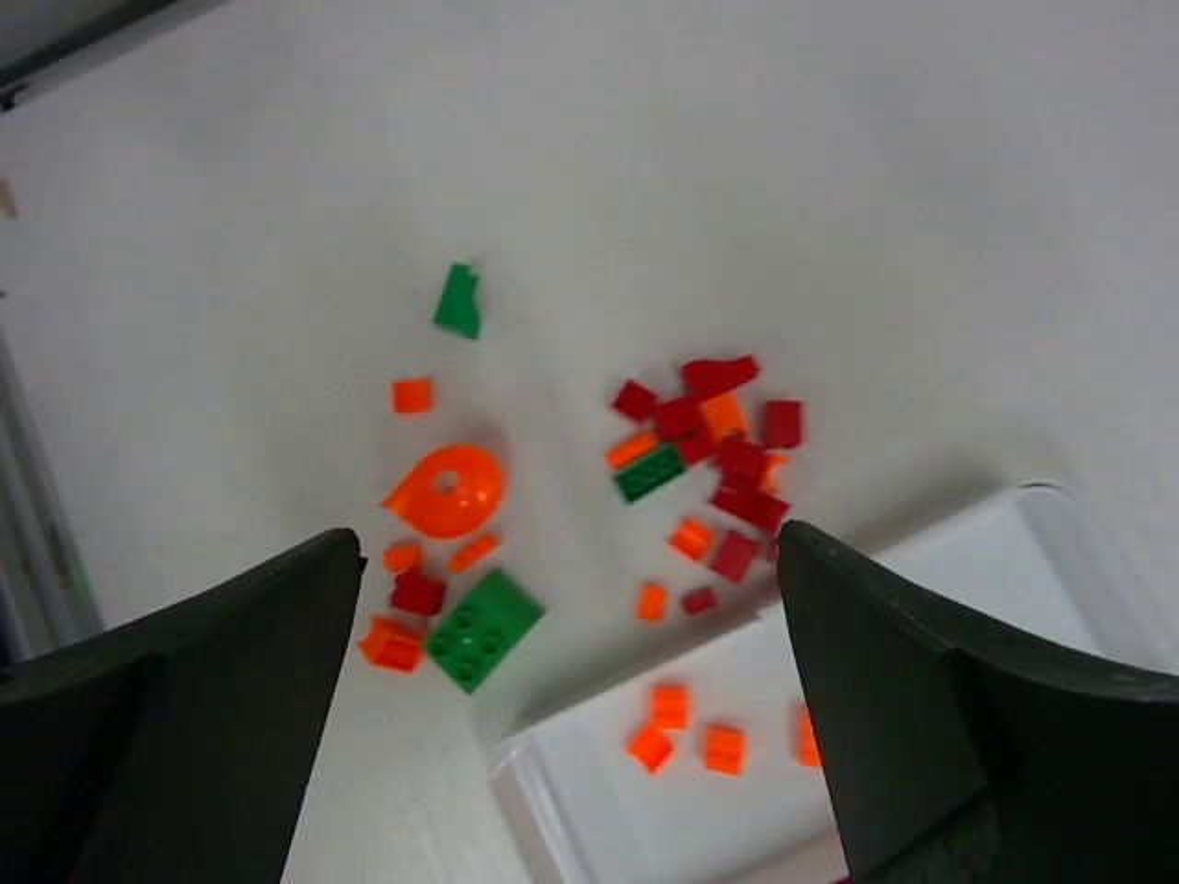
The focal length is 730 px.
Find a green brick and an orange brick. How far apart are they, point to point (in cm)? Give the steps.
Green brick: at (492, 617), depth ~ 32.3 cm
Orange brick: at (723, 741), depth ~ 31.5 cm
Offset across the image ~ 11.4 cm
Depth offset = 32.3 - 31.5 = 0.8 cm
Straight-line distance = sqrt(offset across the image**2 + depth offset**2) = sqrt(11.4**2 + 0.8**2) = 11.4 cm
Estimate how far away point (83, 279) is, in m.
0.380
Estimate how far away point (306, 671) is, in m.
0.121
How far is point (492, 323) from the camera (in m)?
0.358
